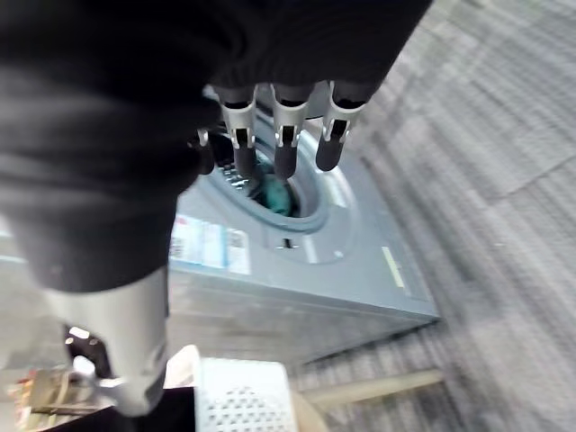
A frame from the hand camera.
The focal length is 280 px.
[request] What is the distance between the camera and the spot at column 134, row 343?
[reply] approximately 122 mm
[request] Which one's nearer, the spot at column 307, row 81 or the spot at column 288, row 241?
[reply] the spot at column 307, row 81
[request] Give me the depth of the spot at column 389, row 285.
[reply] approximately 597 mm
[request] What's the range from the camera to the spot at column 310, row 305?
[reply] approximately 470 mm
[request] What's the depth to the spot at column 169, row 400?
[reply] approximately 208 mm
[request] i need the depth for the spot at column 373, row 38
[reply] approximately 71 mm
